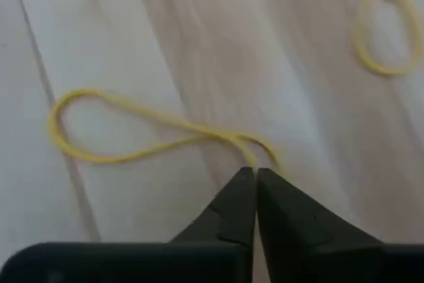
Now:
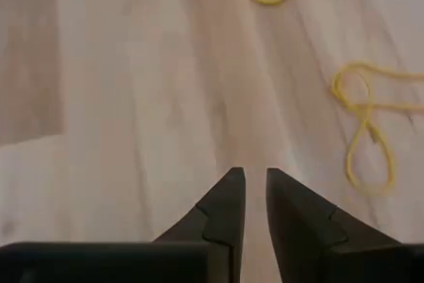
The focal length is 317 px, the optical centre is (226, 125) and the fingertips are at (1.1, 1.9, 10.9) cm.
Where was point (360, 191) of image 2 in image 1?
[376, 71]
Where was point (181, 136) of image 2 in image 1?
[105, 38]
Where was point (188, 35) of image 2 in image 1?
out of view
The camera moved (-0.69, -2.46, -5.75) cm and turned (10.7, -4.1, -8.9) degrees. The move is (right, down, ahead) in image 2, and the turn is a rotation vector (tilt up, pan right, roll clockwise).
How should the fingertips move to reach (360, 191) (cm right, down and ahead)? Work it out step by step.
Match in image 1: (376, 71)
Lens distortion: small
Corrected for the turn = (376, 71) rotated by (-10.7, 4.1, 8.9) degrees = (406, 156)
Parallax in x = 406 − 360 = 46 px
Pixels from centre = 406 − 226 = 180 px
Depth = (focal length × move right − pixels from centre × move ahead) / parallax = (317 × (-0.69) − 180 × (-5.75)) / 46 = (-218.73 − (-1035)) / 46 = 816.27 / 46 = 17.7 cm
Right of the camera = (x − centre x) × depth / focal length = (360 − 226) × 17.7 / 317 = 7.5 cm
Down from the camera = (y − centre y) × depth / focal length = (191 − 125) × 17.7 / 317 = 3.7 cm
From the fingertips = (right, down, depth) − fingertips = (7.5, 3.7, 17.7) − (1.1, 1.9, 10.9) = (6.4, 1.8, 6.8) cm
Would closing now pinch that exact spot? no
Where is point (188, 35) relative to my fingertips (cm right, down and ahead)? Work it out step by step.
Match in image 1: out of view, so can't triangulate
Depth by eye ≈ 21.3 cm
Right of the camera = (x − centre x) × depth / focal length = (188 − 226) × 21.3 / 317 = -2.6 cm
Down from the camera = (y − centre y) × depth / focal length = (35 − 125) × 21.3 / 317 = -6.0 cm
From the fingertips = (right, down, depth) − fingertips = (-2.6, -6.0, 21.3) − (1.1, 1.9, 10.9) = (-3.7, -7.9, 10.4) cm
Would closing now pinch that exact spot? no
